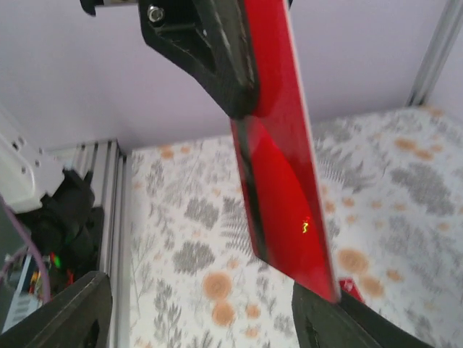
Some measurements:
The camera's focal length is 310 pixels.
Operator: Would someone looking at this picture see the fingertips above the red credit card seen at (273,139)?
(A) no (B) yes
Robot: A
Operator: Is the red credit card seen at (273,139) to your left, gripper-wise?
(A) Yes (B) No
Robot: B
